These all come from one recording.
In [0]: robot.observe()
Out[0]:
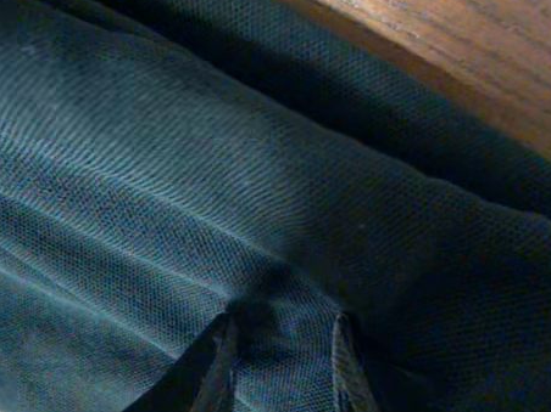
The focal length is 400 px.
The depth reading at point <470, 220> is 7.9 centimetres.
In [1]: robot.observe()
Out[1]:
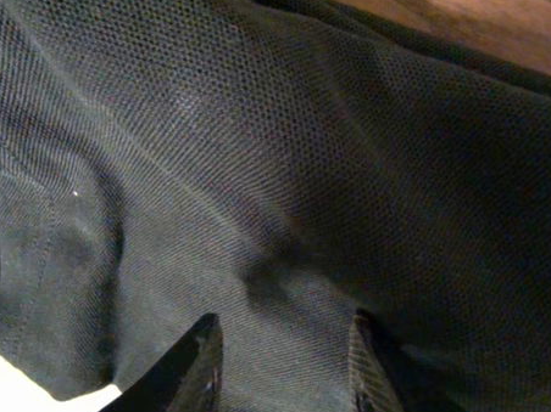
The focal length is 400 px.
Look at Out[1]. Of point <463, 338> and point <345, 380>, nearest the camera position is point <463, 338>.
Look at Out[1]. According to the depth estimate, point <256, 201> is 9.8 centimetres from the camera.
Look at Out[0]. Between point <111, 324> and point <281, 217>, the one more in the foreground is point <281, 217>.
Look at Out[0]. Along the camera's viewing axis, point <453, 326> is 8.3 centimetres out.
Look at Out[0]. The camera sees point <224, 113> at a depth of 7.8 centimetres.
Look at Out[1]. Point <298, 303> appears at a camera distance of 11.4 centimetres.
